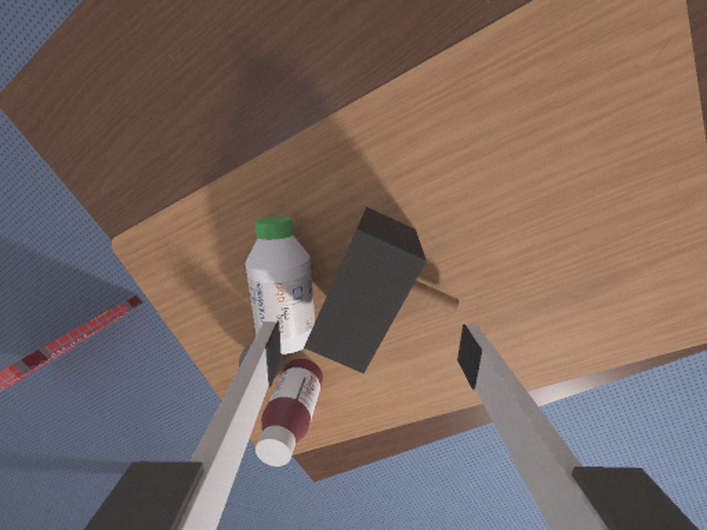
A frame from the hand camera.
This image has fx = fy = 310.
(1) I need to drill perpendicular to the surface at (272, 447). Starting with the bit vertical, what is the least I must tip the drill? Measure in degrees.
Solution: 1
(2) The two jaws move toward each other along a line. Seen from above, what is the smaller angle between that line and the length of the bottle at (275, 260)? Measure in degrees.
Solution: 87
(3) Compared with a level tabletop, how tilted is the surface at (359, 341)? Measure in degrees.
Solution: 0
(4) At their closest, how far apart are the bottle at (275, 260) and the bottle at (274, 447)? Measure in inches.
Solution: 1.8
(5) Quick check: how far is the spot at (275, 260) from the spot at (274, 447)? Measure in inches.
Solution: 6.0
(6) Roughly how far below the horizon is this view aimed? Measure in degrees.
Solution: 69
